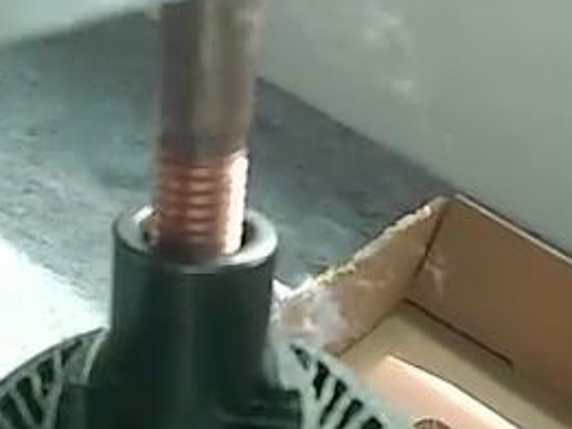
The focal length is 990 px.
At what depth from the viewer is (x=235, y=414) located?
106 mm

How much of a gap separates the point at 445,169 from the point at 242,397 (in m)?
0.42

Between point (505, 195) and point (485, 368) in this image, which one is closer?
point (485, 368)

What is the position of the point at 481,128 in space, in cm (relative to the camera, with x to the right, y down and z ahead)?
(9.7, -4.3, 49.4)

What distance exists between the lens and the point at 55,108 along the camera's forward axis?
0.45m

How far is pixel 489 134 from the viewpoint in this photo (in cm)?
49.3

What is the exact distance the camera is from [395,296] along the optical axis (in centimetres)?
38.9

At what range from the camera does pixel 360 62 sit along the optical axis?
51.8cm

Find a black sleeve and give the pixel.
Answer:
[196,303]

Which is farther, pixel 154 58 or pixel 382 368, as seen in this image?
pixel 154 58

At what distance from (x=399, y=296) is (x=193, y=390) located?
0.29 m

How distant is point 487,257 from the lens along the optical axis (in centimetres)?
37.8

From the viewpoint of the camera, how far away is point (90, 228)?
382 mm

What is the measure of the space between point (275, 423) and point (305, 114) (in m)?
0.43

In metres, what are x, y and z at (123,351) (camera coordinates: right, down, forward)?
(-0.017, 0.014, 0.104)

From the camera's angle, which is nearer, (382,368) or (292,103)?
(382,368)

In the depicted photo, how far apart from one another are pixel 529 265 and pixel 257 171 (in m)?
0.14

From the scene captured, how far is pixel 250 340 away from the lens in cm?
10.4
